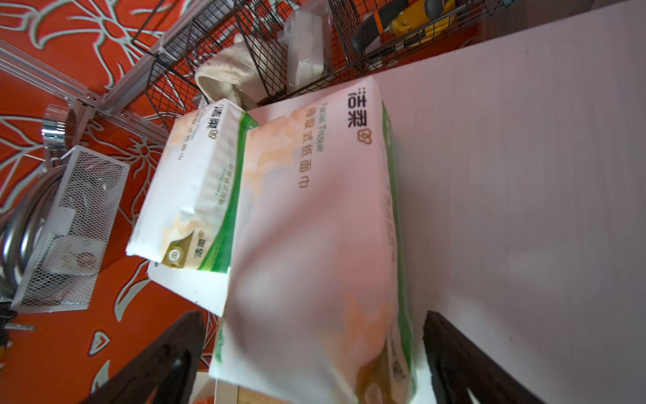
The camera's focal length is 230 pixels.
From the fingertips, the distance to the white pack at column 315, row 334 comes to 0.5 in.
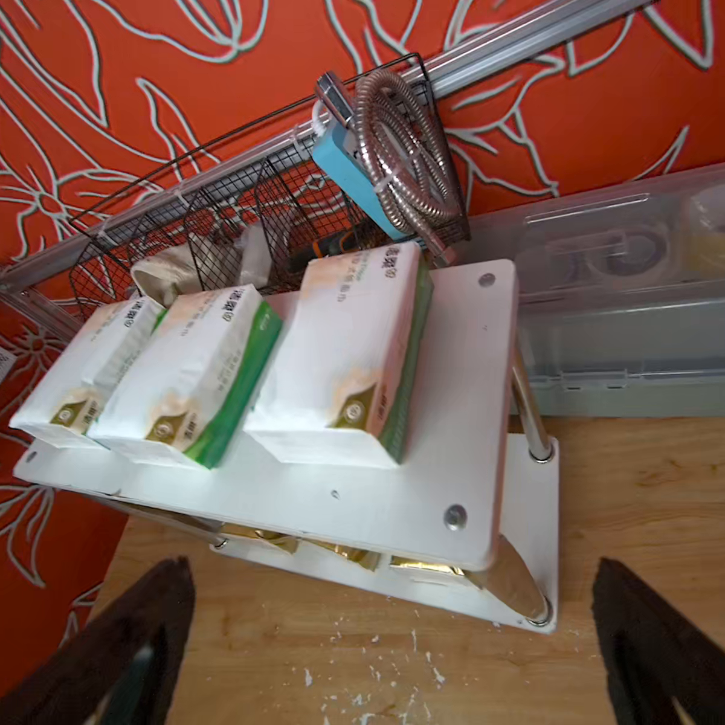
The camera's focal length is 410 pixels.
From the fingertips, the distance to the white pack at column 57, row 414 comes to 14.6 in.
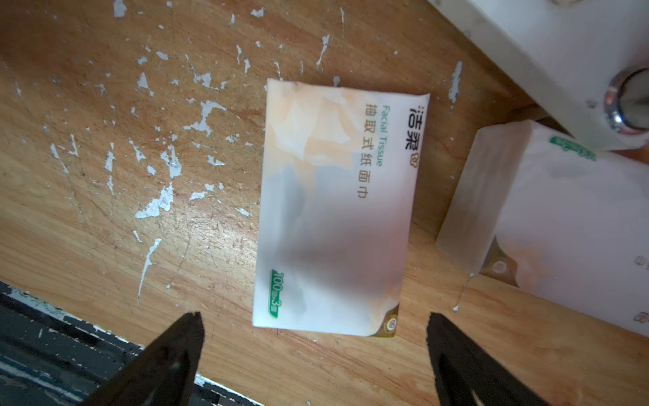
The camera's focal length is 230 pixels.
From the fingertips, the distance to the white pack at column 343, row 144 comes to 3.3 in.
